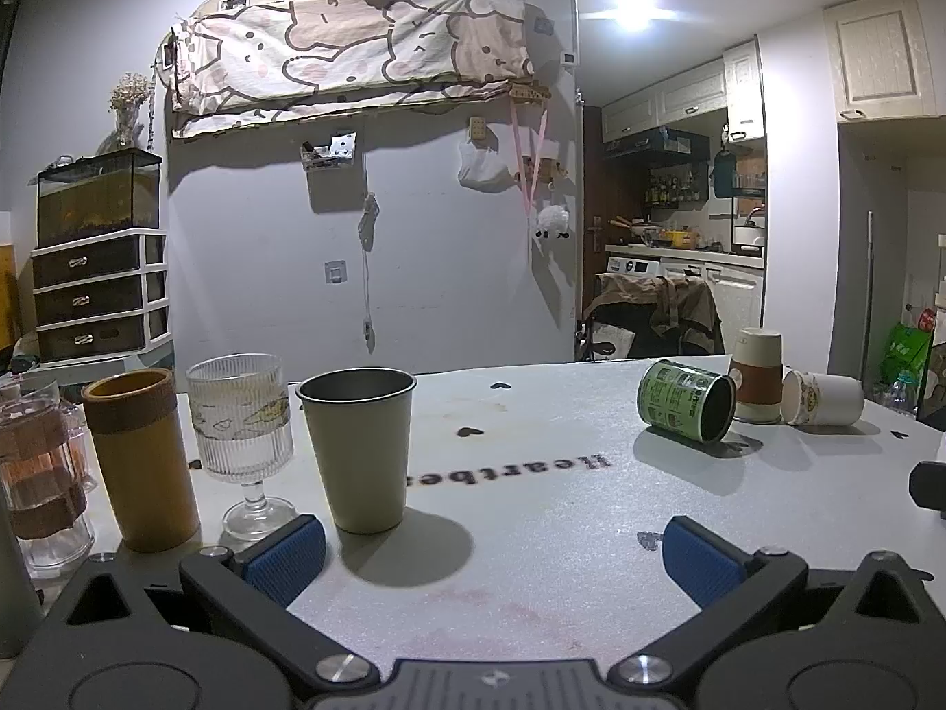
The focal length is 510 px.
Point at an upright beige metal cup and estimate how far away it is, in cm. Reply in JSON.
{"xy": [362, 449], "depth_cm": 32.5}
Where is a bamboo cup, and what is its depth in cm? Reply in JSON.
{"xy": [139, 456], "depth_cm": 28.5}
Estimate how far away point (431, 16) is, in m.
1.068
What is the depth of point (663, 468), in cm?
45.0
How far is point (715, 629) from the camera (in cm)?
6.7
